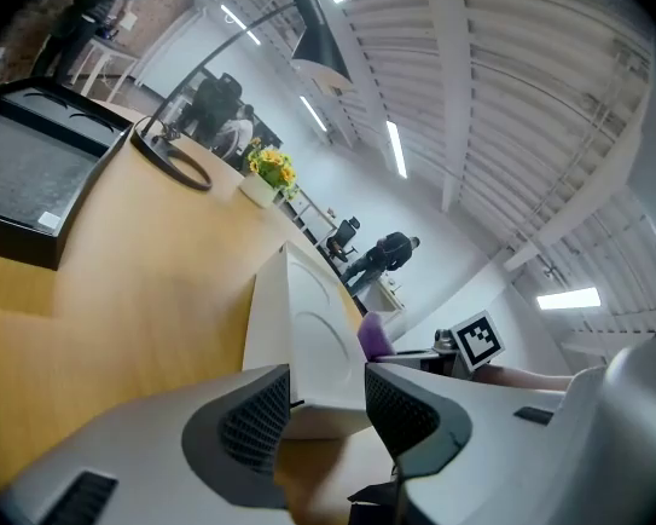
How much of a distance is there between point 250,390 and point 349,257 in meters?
3.92

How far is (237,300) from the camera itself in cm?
22.3

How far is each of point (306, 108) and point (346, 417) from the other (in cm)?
580.0

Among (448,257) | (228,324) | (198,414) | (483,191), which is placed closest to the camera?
(198,414)

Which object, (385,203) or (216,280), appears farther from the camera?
(385,203)

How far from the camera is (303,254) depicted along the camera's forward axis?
0.993 feet

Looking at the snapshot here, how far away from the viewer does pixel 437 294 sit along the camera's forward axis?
3088 millimetres

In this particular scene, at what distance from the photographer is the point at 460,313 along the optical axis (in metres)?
2.72

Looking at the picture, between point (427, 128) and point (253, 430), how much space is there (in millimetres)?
3561

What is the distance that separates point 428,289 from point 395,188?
7.690 ft

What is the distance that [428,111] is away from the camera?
2.03 metres

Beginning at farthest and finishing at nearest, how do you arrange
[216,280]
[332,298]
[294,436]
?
1. [332,298]
2. [216,280]
3. [294,436]

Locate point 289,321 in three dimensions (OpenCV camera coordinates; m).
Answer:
(-0.034, 0.051, 0.153)

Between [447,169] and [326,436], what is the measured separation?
334.9cm

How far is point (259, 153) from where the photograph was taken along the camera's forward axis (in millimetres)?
546

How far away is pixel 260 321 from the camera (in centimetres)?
19.0

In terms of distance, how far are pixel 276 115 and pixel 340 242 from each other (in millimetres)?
3831

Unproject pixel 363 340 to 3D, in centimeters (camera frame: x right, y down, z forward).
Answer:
(5.6, 12.5, 27.6)

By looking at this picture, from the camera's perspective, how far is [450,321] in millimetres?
2773

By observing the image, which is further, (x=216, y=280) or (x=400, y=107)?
(x=400, y=107)

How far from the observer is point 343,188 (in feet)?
14.51

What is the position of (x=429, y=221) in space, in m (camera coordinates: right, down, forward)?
(2.069, -0.845, 3.422)
